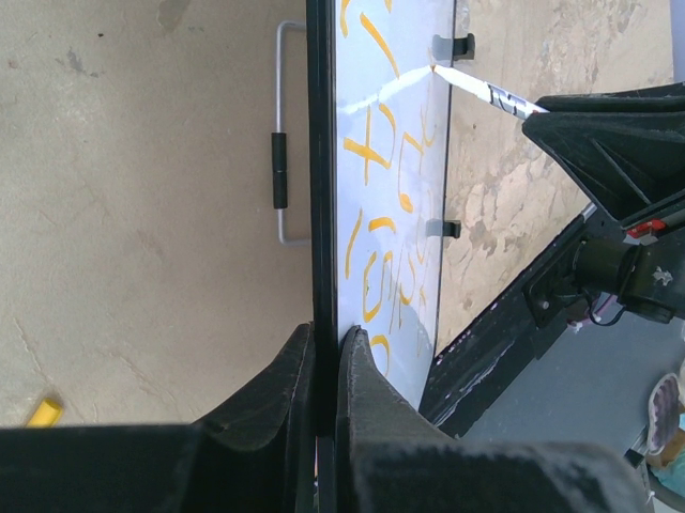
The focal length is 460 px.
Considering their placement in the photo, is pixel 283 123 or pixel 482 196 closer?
pixel 283 123

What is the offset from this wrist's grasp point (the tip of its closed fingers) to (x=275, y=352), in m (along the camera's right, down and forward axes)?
(-0.049, 0.050, 0.218)

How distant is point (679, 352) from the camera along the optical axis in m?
0.822

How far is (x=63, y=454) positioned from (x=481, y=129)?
1.471 ft

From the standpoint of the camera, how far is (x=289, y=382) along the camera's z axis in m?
0.096

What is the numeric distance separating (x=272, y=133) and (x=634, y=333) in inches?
26.27

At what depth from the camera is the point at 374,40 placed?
0.140 m

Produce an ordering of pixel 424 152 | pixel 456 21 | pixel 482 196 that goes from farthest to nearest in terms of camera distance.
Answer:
pixel 482 196 → pixel 456 21 → pixel 424 152

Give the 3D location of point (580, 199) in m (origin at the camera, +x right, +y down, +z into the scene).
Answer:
(0.290, -0.070, 0.549)

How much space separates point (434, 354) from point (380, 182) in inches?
12.22

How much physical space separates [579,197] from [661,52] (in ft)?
0.751

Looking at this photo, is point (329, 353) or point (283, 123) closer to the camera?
point (329, 353)

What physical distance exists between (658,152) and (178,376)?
1.068ft

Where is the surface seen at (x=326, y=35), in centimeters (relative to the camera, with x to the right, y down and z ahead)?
(-0.3, -5.0, 10.5)

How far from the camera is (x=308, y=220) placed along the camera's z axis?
35.4cm

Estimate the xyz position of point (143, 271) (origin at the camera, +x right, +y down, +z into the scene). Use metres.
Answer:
(-0.127, 0.010, 0.298)

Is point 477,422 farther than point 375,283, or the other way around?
point 477,422

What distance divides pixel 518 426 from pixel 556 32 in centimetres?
46.2

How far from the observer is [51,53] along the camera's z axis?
0.814 ft

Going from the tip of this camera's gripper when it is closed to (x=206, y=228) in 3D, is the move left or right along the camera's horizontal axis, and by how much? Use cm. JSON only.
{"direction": "left", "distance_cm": 8.8}

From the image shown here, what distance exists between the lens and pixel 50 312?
27.5 centimetres

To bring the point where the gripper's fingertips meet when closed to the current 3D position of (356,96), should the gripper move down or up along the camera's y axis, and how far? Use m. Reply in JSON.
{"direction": "up", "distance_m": 0.070}

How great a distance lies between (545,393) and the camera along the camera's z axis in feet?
1.956

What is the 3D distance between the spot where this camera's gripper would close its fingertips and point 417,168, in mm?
130

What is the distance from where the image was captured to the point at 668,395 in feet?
2.640

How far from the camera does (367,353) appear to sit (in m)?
0.119

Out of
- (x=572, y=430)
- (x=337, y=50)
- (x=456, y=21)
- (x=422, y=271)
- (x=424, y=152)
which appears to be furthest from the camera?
(x=572, y=430)
